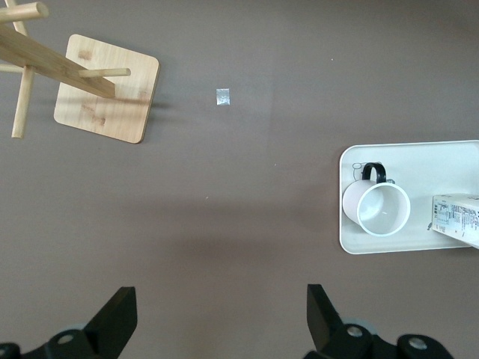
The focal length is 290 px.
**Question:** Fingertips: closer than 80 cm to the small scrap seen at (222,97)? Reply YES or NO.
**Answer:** YES

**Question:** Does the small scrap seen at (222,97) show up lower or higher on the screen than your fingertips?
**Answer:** higher

